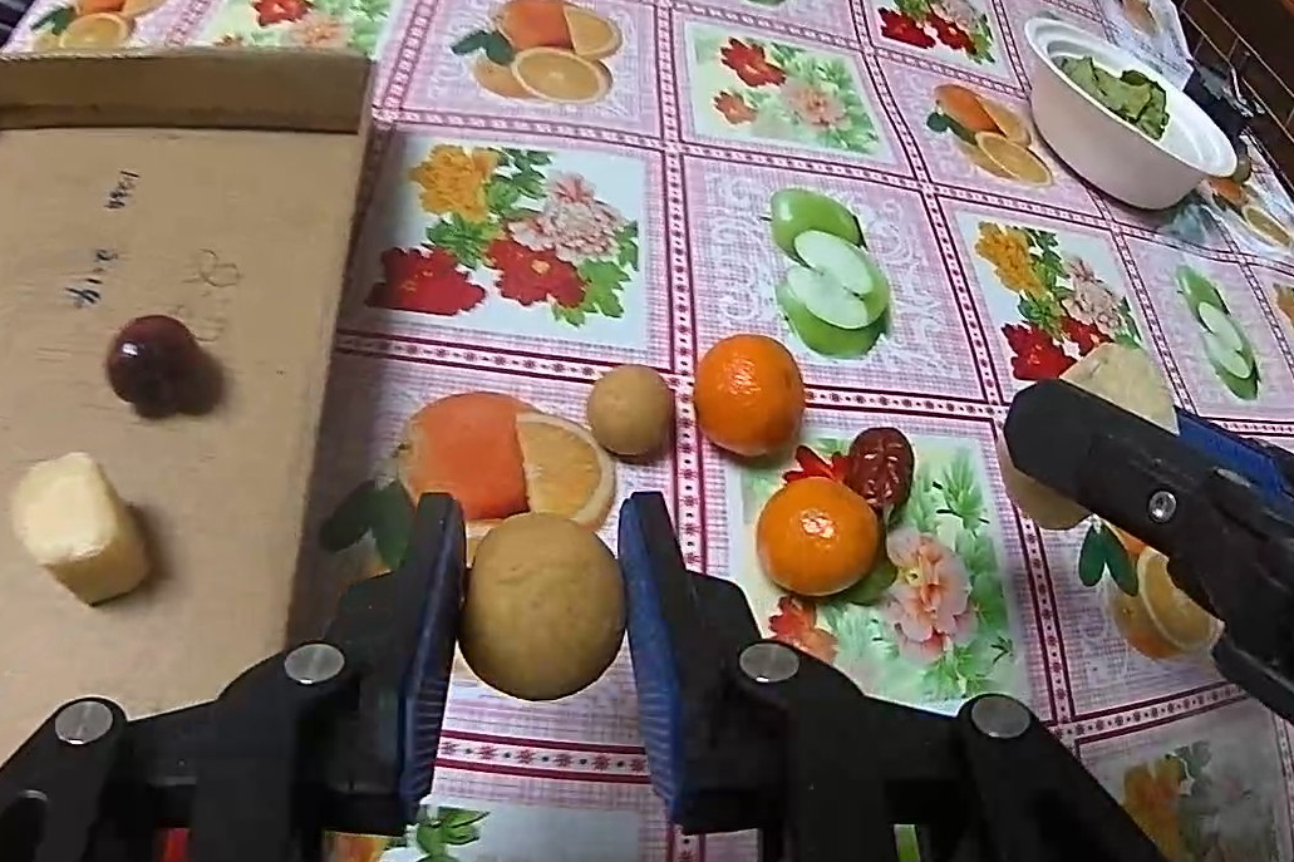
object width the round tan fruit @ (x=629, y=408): 2.6 centimeters
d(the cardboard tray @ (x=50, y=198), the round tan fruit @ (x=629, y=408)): 24.2 centimeters
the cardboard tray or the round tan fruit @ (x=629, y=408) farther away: the cardboard tray
